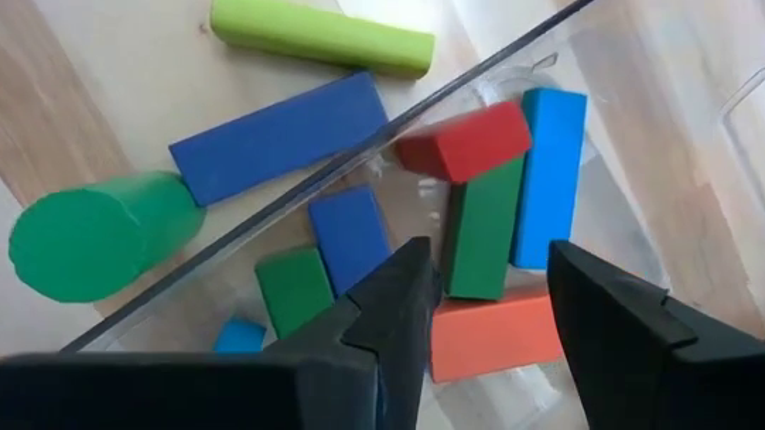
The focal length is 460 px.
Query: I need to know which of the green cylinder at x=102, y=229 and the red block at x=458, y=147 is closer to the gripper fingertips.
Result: red block
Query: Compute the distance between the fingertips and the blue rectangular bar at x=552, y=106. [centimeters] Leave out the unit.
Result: 9.7
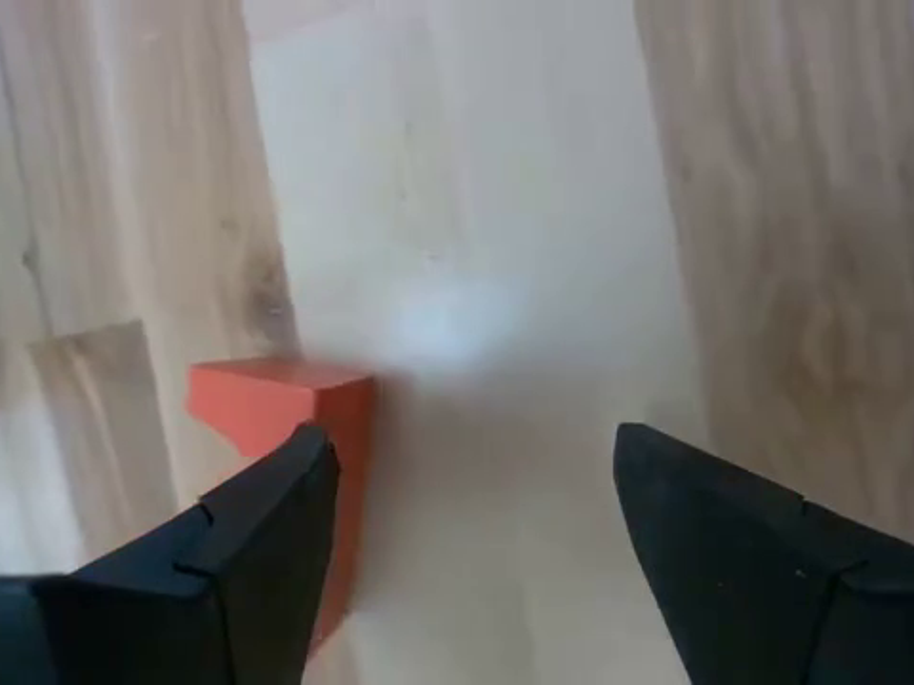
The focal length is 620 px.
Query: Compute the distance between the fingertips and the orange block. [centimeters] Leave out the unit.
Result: 4.5
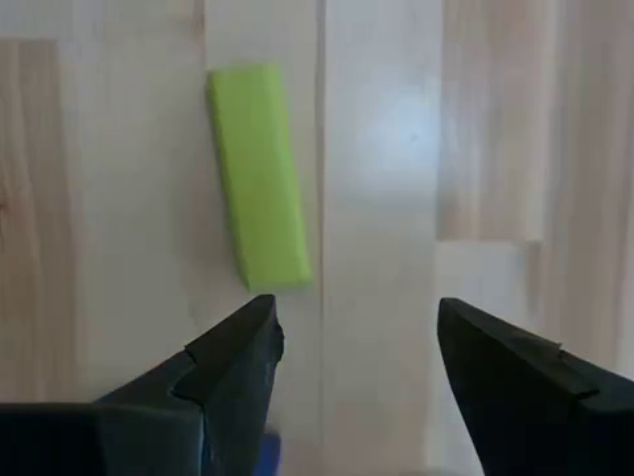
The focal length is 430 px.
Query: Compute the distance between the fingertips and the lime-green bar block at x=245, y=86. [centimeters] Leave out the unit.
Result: 8.8
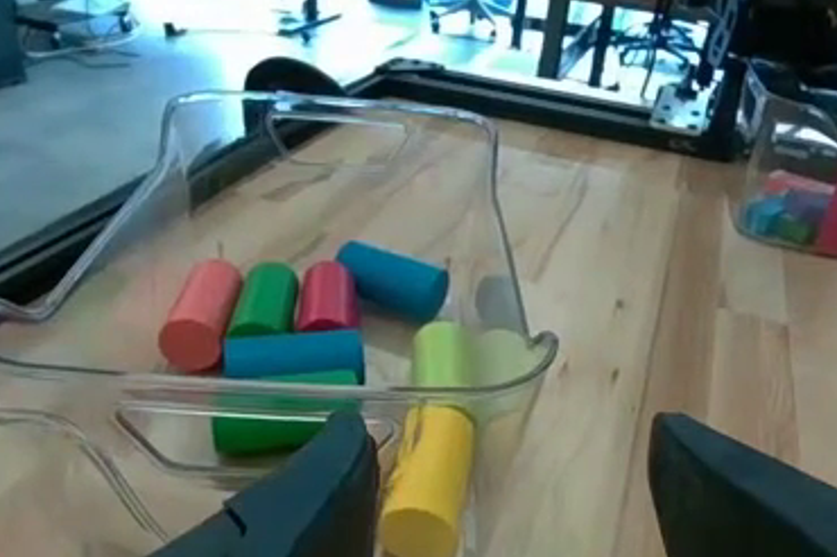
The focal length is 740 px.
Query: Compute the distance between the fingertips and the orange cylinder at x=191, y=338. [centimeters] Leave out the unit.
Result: 27.1
